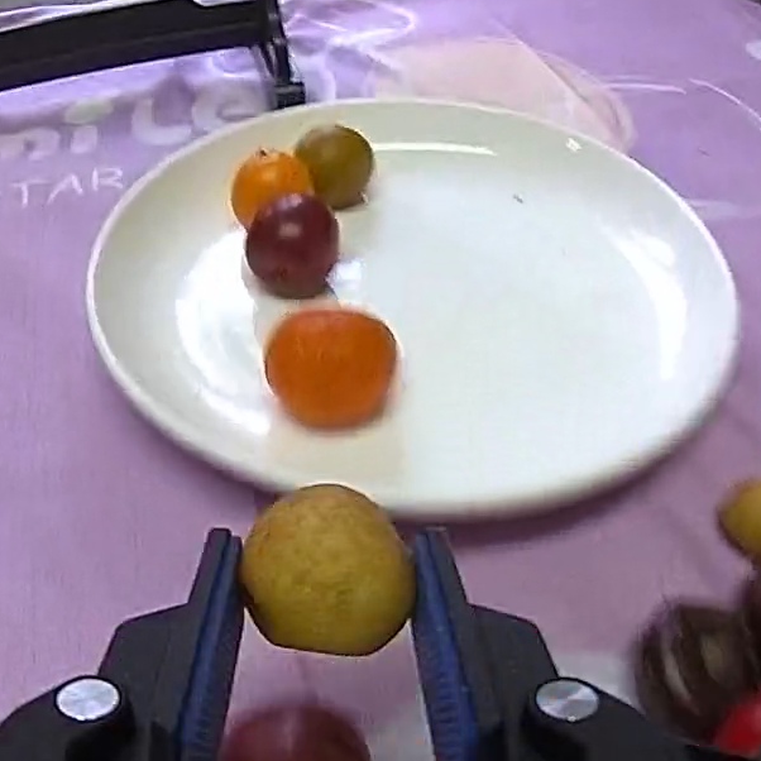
How far apart, point to point, are the white oval plate near (556, 298) and the yellow fruit near (324, 572) in cm? Digits only. -> 24.0
what is distance of the yellow fruit near (324, 572) to the camera
Report lengths in cm. Digits only. -> 10.6
I'd like to know the width of the orange tomato near (331, 360). Report lengths in cm. Digits only. -> 4.3
the yellow fruit near (324, 572), width
Report lengths in cm. Digits only. -> 2.5
What is the depth value of the orange tomato near (331, 360) in cm? Digits only. -> 24.9
In this picture, how far from the camera is the white oval plate near (556, 298) in cm? Digits only. -> 31.8
